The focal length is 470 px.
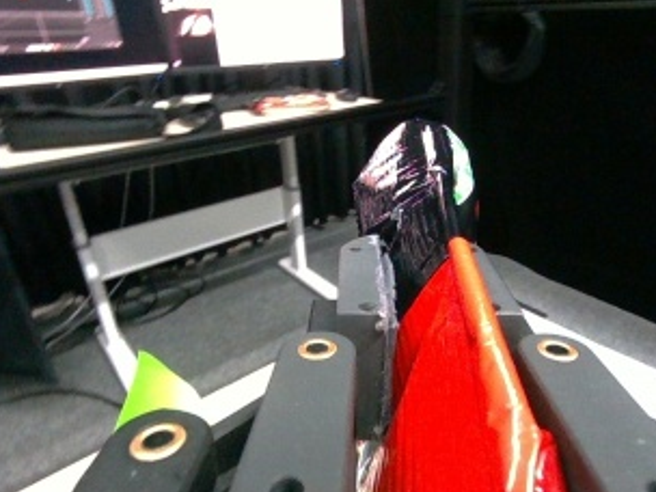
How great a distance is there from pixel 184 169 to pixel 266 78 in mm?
485

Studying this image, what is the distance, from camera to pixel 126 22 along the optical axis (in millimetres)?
1378

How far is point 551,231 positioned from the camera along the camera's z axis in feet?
4.792

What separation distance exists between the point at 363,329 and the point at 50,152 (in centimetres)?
111.5

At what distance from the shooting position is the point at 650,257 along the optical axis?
1216 mm

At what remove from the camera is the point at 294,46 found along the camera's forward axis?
5.678 ft

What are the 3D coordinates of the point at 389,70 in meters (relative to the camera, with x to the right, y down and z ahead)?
(0.201, -0.571, 1.507)

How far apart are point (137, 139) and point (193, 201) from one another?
80.0 centimetres

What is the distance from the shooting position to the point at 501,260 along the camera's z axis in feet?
5.542

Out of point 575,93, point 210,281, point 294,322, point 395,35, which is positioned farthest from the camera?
point 210,281

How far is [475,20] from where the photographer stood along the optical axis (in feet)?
4.574

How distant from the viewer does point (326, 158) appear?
2426 millimetres

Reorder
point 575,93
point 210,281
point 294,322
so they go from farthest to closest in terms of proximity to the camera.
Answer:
point 210,281 > point 294,322 > point 575,93

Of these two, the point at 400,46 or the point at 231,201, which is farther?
the point at 231,201

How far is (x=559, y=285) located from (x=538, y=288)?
0.250ft

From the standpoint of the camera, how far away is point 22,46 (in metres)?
1.250

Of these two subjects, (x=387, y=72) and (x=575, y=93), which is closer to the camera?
(x=575, y=93)

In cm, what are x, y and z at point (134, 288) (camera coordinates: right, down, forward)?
(-80.0, 17.6, 202.2)

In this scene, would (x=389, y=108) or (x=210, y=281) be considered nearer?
(x=389, y=108)

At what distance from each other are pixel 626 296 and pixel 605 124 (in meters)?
0.515

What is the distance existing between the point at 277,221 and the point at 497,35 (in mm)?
1087

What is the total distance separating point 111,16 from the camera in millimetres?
1348

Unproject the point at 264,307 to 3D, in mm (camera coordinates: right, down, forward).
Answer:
(-244, 241, 1861)
